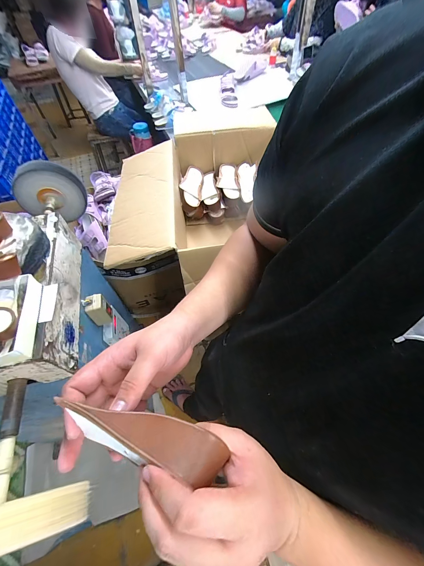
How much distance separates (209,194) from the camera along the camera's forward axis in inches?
34.37

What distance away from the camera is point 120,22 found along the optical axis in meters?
1.34

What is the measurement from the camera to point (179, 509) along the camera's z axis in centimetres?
17.4

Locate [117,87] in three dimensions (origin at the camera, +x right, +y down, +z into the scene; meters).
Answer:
(-0.785, -1.623, 2.027)

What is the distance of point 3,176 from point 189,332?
1.94 metres

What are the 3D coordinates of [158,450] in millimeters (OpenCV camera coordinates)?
(-47, 146, 212)

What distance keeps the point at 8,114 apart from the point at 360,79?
2.65 metres

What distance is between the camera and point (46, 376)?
566mm

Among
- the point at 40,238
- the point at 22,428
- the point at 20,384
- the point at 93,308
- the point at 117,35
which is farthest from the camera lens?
the point at 117,35

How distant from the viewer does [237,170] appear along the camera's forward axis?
3.055 feet

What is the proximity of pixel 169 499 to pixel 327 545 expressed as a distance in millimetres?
168

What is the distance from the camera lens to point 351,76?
0.18 meters

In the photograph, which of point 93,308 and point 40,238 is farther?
point 93,308

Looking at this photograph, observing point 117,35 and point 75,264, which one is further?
point 117,35

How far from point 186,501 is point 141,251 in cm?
48.5

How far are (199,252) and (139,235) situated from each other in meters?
0.17

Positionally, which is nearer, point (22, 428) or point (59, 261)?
point (59, 261)

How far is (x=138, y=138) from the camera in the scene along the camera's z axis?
65.73 inches

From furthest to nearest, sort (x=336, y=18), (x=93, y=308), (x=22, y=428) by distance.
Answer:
(x=336, y=18)
(x=22, y=428)
(x=93, y=308)

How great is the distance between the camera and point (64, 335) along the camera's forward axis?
0.59m

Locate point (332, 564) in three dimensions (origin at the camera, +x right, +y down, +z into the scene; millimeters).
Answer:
(111, 259, 225)

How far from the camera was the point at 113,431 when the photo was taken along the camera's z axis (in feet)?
0.72

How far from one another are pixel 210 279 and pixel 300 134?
225 mm
